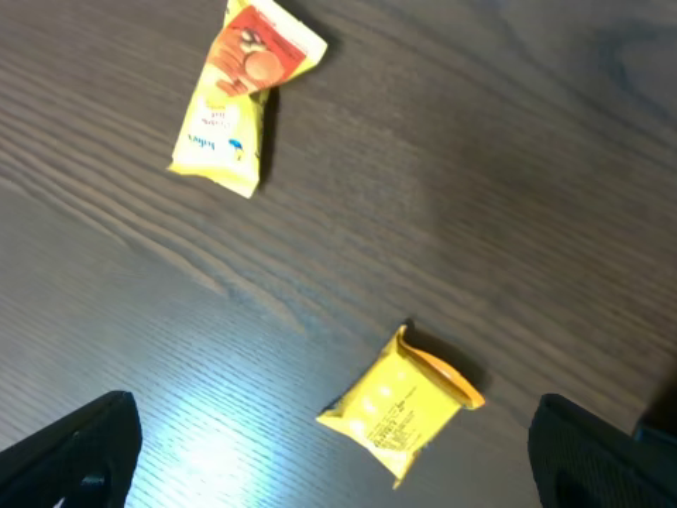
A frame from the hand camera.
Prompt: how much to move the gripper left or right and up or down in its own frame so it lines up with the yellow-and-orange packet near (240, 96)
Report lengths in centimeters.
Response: The alignment correction needed for the yellow-and-orange packet near (240, 96) in the gripper frame is 5.4 centimeters left and 3.6 centimeters up.

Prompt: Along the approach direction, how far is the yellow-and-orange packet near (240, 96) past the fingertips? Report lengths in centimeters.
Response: Still 21.9 centimeters.

